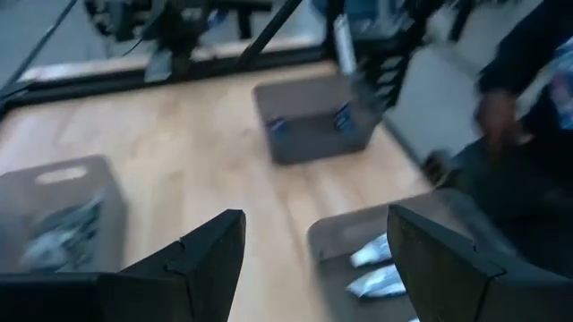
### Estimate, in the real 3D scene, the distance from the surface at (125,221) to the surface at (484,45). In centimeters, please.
321.6 centimetres

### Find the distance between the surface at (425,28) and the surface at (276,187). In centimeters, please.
61.0 centimetres

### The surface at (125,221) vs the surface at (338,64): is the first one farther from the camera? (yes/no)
no

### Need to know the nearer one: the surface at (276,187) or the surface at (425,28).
the surface at (276,187)

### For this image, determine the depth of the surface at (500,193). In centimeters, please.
66.3 centimetres

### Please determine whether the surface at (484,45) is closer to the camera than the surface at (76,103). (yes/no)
no

